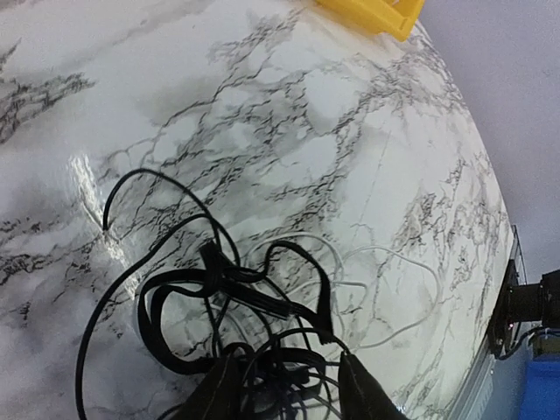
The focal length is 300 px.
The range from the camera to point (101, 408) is 4 inches.
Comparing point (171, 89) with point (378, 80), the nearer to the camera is point (171, 89).
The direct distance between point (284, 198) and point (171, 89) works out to 4 inches.
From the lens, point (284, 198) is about 7 inches away.
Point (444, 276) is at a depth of 10 inches.
